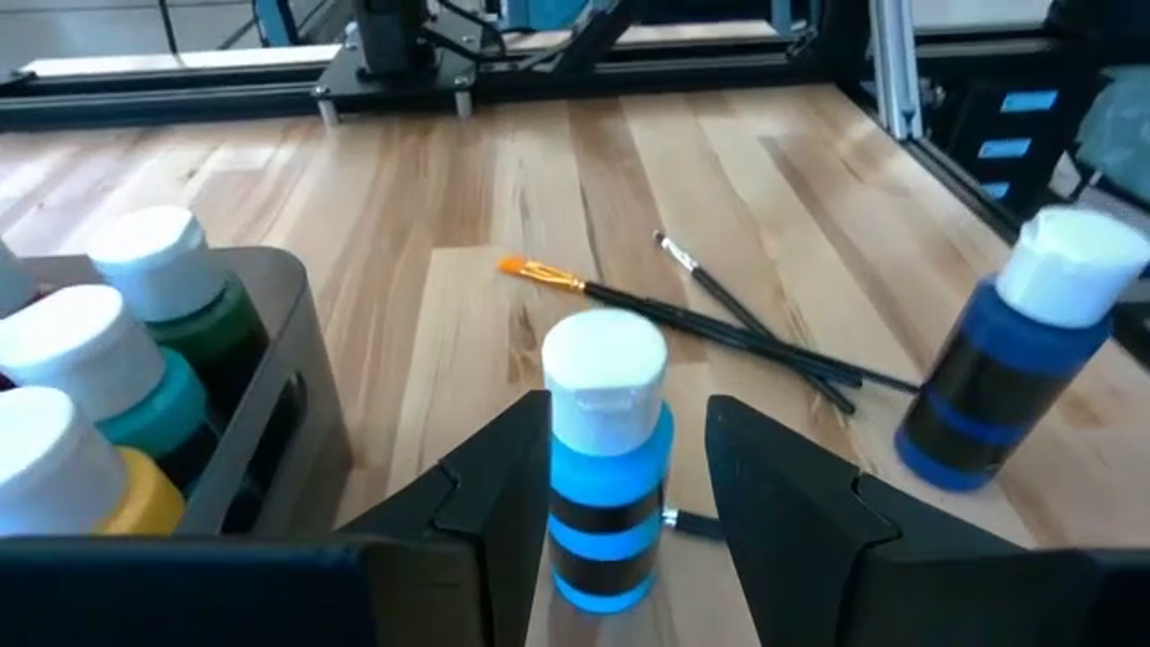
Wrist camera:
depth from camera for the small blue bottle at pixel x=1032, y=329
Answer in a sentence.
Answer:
It's about 156mm away.
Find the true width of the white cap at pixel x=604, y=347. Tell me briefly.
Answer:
Close to 23mm.
